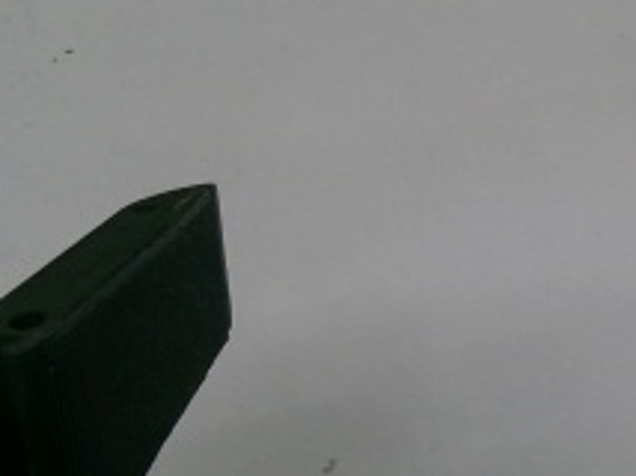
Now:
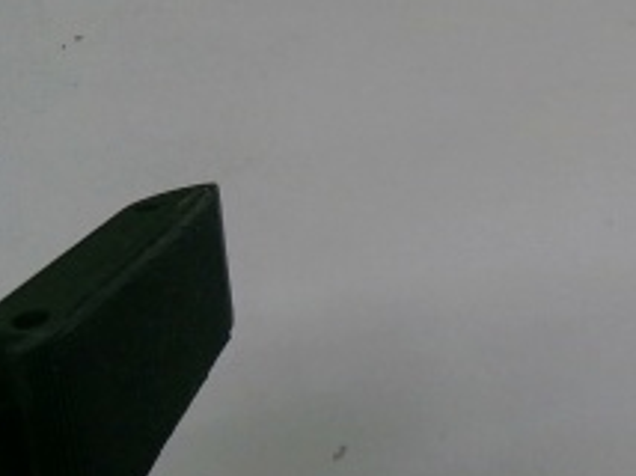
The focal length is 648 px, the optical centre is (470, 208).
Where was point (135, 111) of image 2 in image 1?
[125, 124]
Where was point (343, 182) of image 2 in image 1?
[333, 195]
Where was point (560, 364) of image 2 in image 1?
[548, 376]
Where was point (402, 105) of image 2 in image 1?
[392, 118]
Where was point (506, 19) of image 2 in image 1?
[496, 32]
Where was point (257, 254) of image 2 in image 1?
[247, 267]
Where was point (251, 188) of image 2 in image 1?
[241, 201]
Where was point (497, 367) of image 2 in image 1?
[486, 379]
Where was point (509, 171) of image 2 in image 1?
[499, 183]
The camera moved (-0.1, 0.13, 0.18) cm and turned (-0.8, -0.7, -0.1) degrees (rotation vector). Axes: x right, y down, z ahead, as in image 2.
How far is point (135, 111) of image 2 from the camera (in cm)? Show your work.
Same point in image 1: (125, 124)
Lens distortion: small
Corrected for the turn = (125, 124) rotated by (0.8, 0.7, 0.1) degrees = (135, 115)
Disparity in y = 115 - 111 = 4 px, too small to triangulate
Depth by eye ≈ 23.9 cm
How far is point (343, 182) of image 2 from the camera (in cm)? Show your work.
Same point in image 1: (333, 195)
Lens distortion: small
Corrected for the turn = (333, 195) rotated by (0.8, 0.7, 0.1) degrees = (341, 186)
Disparity in y = 186 - 182 = 4 px, too small to triangulate
Depth by eye ≈ 23.3 cm
